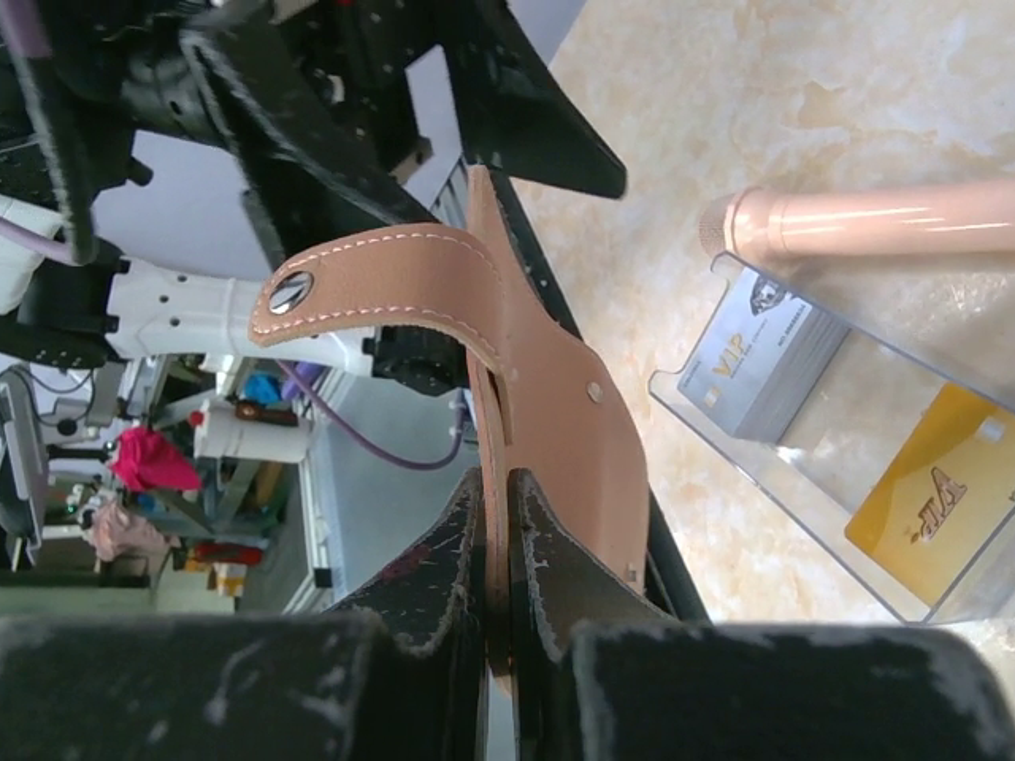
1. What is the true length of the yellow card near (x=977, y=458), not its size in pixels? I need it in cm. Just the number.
8.4
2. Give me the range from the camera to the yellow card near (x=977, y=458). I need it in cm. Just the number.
27.9
